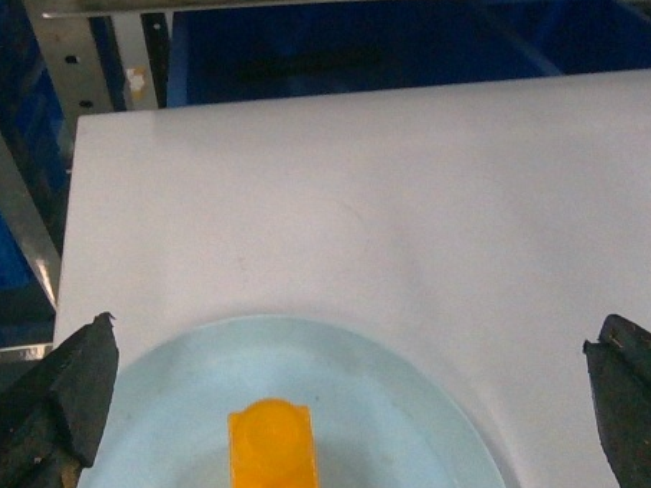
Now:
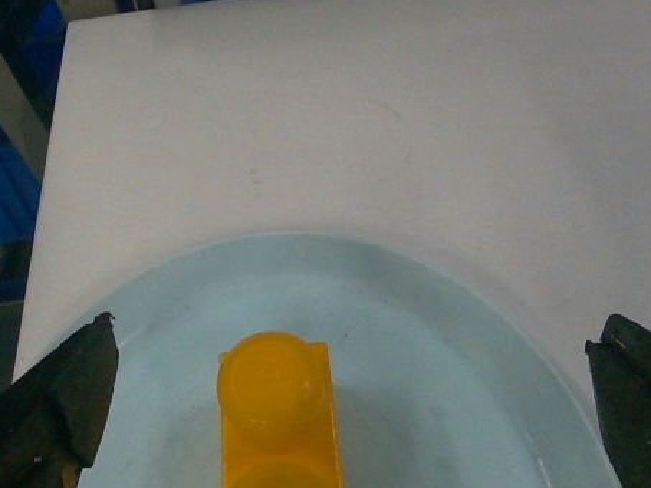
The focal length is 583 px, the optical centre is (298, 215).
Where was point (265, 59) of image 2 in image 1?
[249, 160]
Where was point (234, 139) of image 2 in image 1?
[225, 231]
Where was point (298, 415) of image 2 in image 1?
[293, 460]
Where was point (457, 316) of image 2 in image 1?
[403, 385]
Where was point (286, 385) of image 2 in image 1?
[285, 438]
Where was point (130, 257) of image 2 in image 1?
[140, 330]
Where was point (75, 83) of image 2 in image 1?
[85, 173]
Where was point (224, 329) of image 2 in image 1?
[221, 392]
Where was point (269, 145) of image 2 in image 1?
[254, 237]
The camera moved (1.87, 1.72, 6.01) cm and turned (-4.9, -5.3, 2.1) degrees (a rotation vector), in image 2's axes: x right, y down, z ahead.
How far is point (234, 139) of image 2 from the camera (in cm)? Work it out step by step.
Same point in image 1: (225, 231)
Lens distortion: small
With the camera's turn undone = (225, 231) rotated by (4.9, 5.3, -2.1) degrees = (279, 183)
Disparity in x = 279 - 234 = 45 px
Pixels from centre = 279 - 298 = -19 px
Depth = (focal length · move right - pixels from centre · move ahead) / disparity = (583 · 1.87 - (-19) · 6.01) / 45 = (1090.21 - (-114.19)) / 45 = 1204.4 / 45 = 26.8 cm
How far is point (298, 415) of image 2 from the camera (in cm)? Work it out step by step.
Same point in image 1: (293, 460)
Lens distortion: small
With the camera's turn undone = (293, 460) rotated by (4.9, 5.3, -2.1) degrees = (354, 403)
Disparity in x = 354 - 298 = 56 px
Pixels from centre = 354 - 298 = 56 px
Depth = (focal length · move right - pixels from centre · move ahead) / disparity = (583 · 1.87 - 56 · 6.01) / 56 = (1090.21 - 336.56) / 56 = 753.65 / 56 = 13.5 cm
